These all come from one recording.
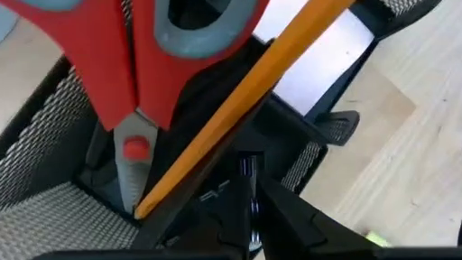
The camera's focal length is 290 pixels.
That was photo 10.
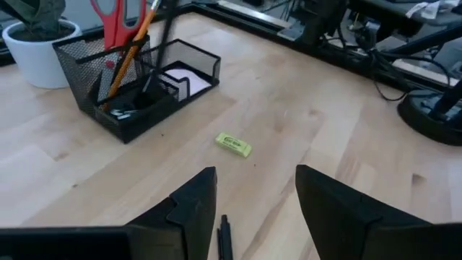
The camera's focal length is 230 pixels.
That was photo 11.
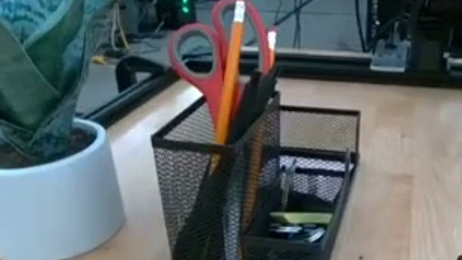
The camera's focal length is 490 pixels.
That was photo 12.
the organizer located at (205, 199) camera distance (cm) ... 31.0
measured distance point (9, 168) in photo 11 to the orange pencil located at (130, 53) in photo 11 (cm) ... 19.3
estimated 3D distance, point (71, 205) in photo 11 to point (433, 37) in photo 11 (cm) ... 63.6
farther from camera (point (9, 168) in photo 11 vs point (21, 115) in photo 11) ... point (21, 115) in photo 11
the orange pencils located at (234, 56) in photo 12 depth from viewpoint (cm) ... 34.1
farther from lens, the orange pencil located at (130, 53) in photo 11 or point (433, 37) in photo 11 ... point (433, 37) in photo 11
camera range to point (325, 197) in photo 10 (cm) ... 19.4
